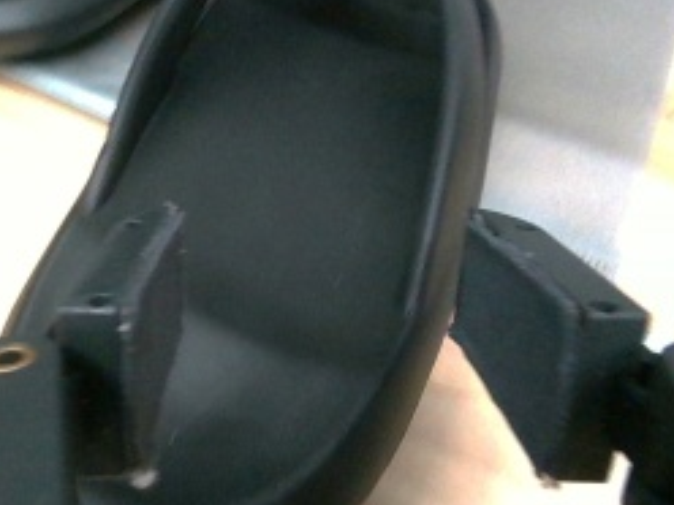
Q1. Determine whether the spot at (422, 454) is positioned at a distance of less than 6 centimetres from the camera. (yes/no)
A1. no

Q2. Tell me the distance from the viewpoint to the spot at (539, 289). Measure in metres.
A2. 0.080 metres

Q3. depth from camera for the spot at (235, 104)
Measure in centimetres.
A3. 21.0 centimetres

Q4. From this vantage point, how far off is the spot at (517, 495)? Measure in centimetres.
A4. 15.2 centimetres

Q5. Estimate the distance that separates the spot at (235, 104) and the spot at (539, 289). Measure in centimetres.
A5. 15.6 centimetres

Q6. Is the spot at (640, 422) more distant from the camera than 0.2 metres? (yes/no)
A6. no

